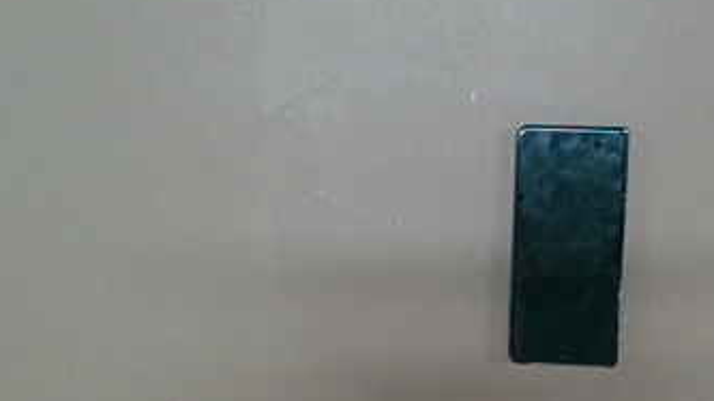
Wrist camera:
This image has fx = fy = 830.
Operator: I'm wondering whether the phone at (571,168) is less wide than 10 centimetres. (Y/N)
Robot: Y
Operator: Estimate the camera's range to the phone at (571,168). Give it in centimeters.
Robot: 53.5
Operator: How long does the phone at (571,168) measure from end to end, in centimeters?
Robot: 15.5
